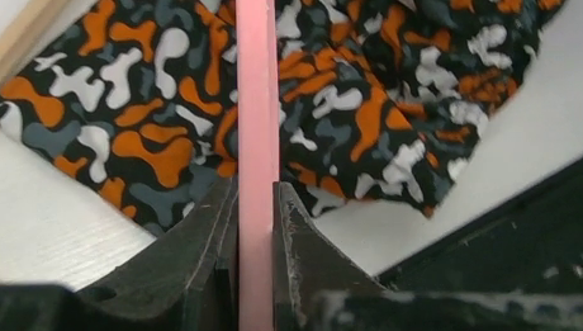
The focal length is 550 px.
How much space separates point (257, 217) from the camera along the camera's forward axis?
112 mm

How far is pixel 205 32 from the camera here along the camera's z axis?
1.617 ft

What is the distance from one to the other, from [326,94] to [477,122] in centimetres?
11.4

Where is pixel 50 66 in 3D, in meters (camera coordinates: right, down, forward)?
(-0.214, -0.087, 0.475)

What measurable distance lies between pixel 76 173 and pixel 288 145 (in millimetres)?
180

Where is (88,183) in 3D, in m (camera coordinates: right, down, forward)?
(-0.169, 0.014, 0.453)

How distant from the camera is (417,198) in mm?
365

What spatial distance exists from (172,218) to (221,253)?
37.9 cm

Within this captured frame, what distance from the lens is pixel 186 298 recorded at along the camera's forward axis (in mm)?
73

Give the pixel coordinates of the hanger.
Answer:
(252,8)

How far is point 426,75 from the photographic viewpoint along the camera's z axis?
0.45 meters

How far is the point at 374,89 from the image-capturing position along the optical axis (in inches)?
15.72

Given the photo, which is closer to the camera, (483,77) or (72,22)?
(483,77)

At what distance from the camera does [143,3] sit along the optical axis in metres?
0.52

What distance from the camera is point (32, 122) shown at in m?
0.45

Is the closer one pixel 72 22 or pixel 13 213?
pixel 13 213

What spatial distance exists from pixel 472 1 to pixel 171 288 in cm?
41.2
